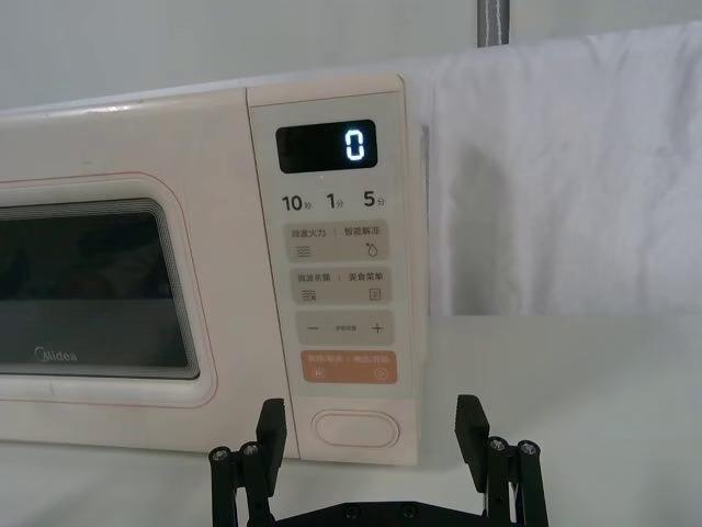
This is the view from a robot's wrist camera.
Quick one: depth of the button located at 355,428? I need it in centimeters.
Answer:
27.6 cm
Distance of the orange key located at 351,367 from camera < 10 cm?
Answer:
no
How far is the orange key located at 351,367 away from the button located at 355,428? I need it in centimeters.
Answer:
4.6 cm
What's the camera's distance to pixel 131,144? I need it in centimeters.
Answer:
23.7 cm
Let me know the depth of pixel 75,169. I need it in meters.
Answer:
0.247 m
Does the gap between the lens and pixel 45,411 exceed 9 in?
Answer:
yes
